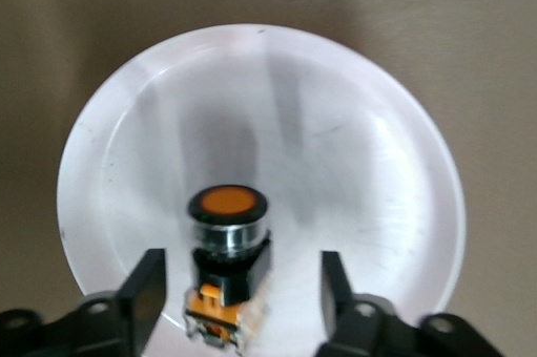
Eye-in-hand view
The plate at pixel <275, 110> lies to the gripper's right.
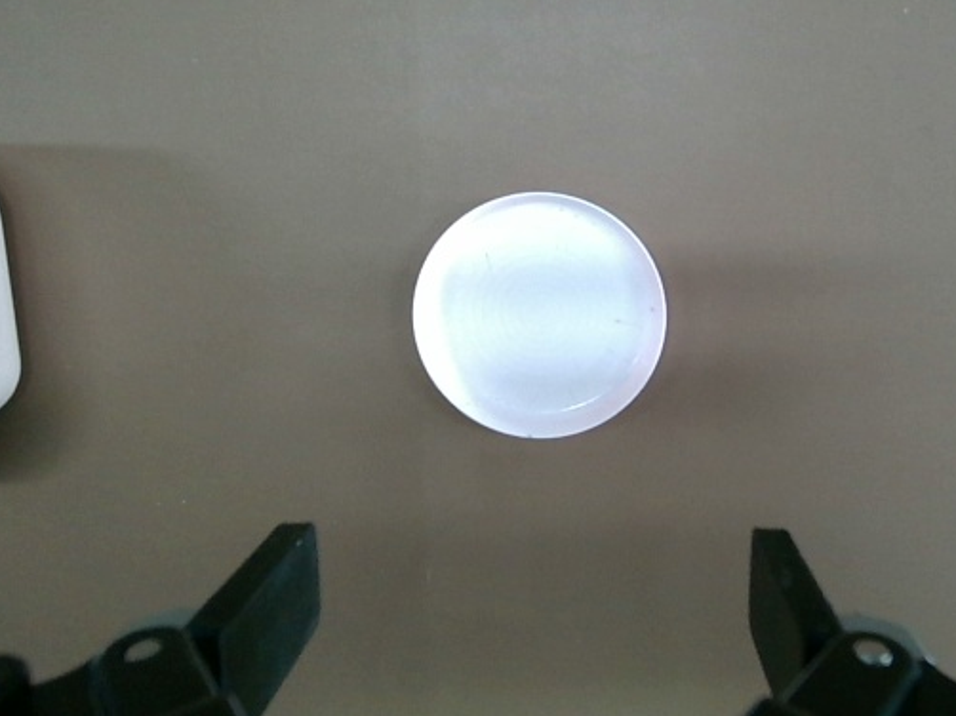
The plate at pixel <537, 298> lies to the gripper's left.
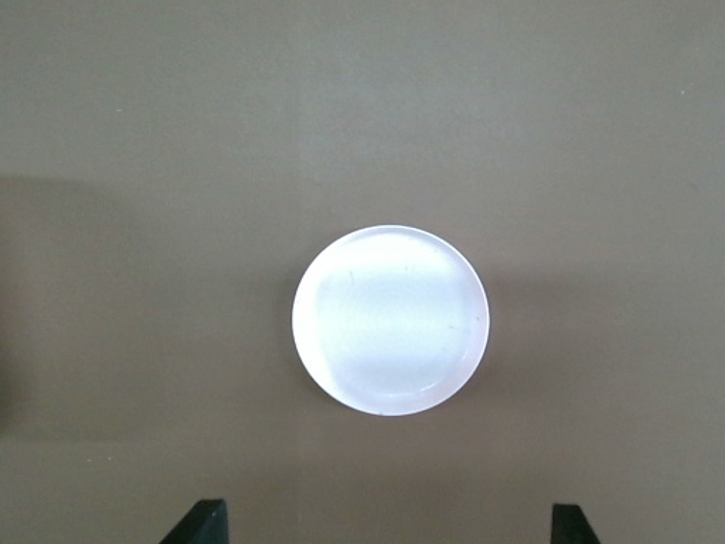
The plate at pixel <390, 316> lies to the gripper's left.
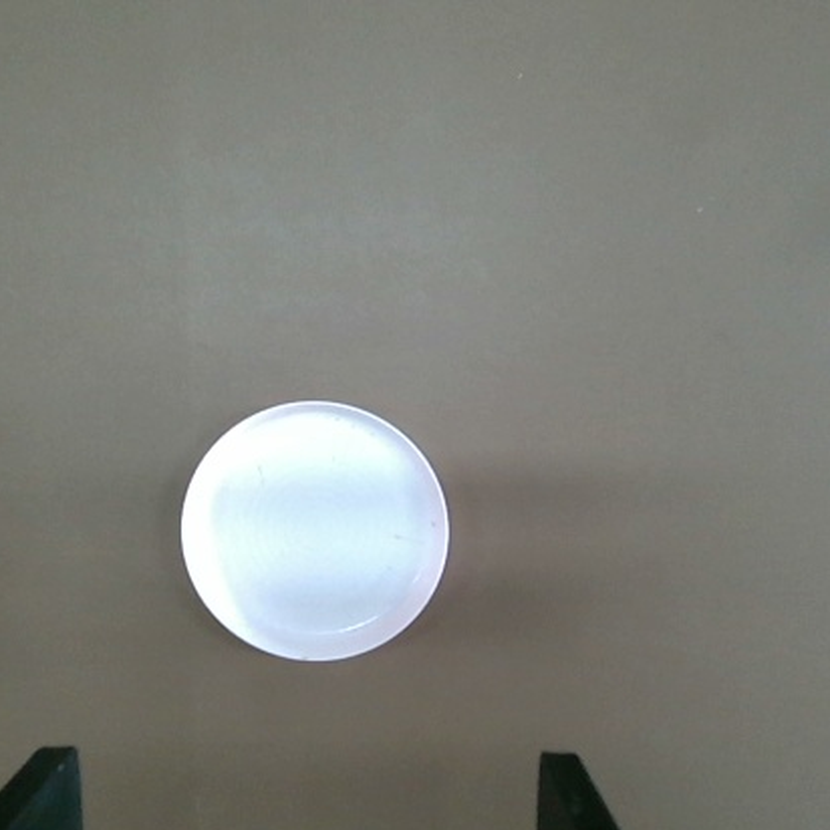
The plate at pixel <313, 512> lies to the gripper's left.
